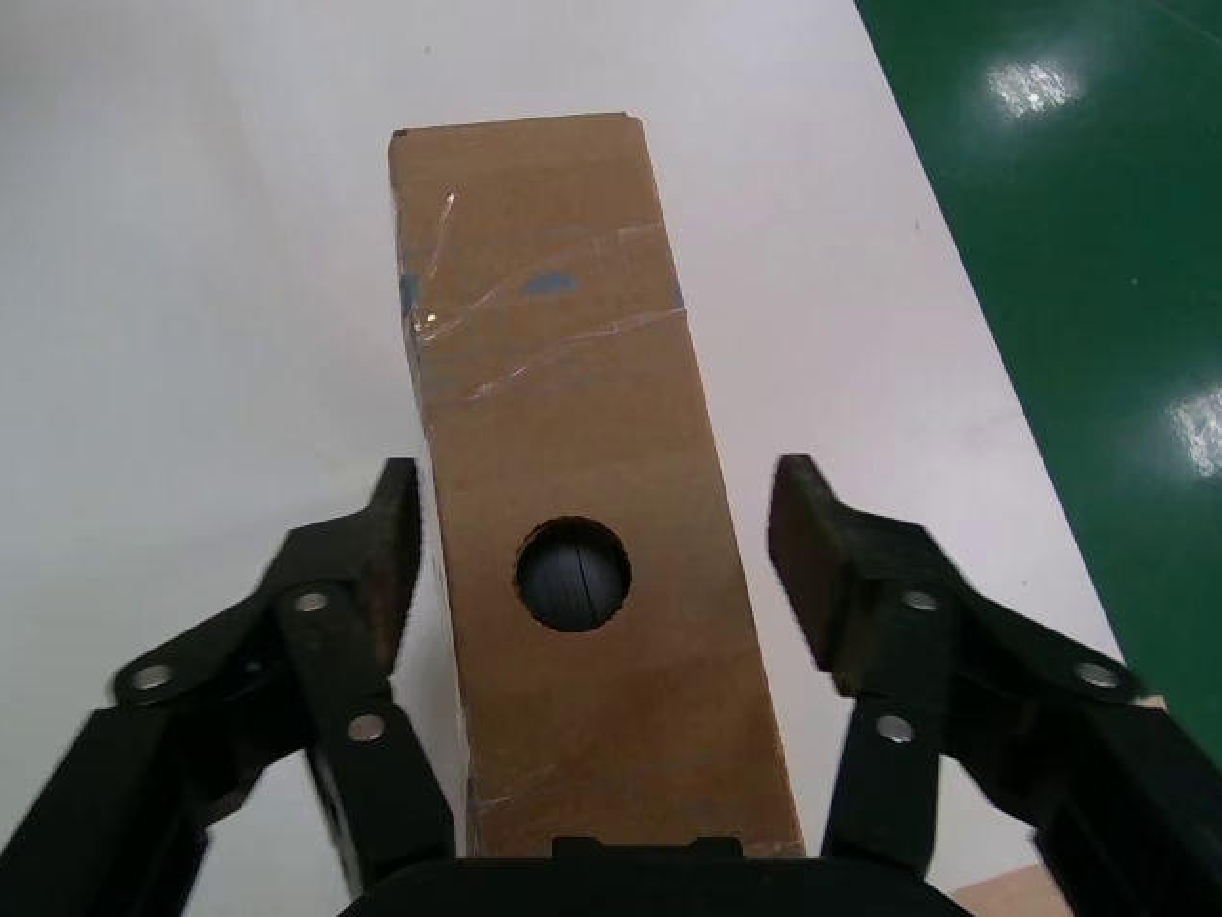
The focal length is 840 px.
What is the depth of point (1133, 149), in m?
0.439
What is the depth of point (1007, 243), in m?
0.419
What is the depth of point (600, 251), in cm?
15.4
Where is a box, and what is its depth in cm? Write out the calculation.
Pixel: (613, 686)
Edges: (438, 512), (720, 477)
Size in the image = sqrt((720 - 438)**2 + (512 - 477)**2) = 284 px
Physical size ~ 4.8 cm
Depth = focal length * physical size / size in the image = 840 * 4.8 / 284 = 14.2 cm
